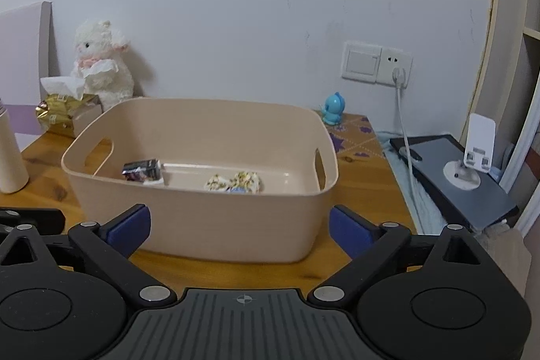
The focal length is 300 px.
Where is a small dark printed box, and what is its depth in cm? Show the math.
Pixel: (143, 170)
Edge pixels: (121, 174), (161, 170)
Size in the image = √((161 - 121)² + (174 - 170)²) = 40 px
Physical size ≈ 5.9 cm
Distance from the camera = focal length · physical size / size in the image = 300 · 5.9 / 40 = 44.2 cm
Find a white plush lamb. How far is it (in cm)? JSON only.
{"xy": [101, 60], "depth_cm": 61.2}
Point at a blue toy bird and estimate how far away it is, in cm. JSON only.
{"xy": [333, 109], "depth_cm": 62.5}
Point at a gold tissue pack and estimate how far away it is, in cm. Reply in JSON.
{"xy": [66, 109], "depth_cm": 56.1}
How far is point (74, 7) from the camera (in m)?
0.66
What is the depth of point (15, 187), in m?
0.39
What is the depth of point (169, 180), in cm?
45.1
